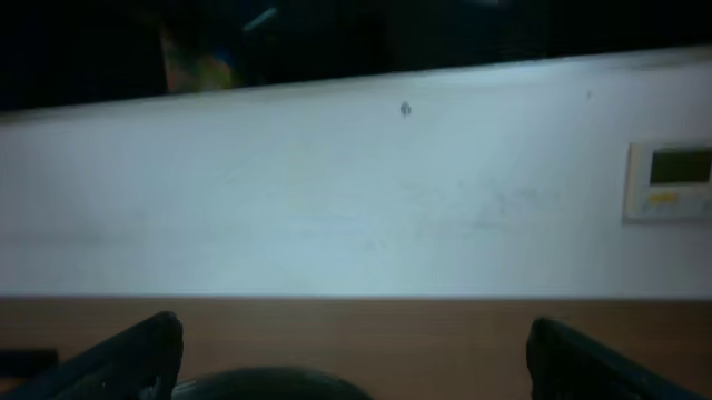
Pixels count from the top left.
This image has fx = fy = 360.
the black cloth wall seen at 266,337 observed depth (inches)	no black cloth wall visible
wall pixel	356,189
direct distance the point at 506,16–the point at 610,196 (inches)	12.9
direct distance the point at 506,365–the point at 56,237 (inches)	33.8
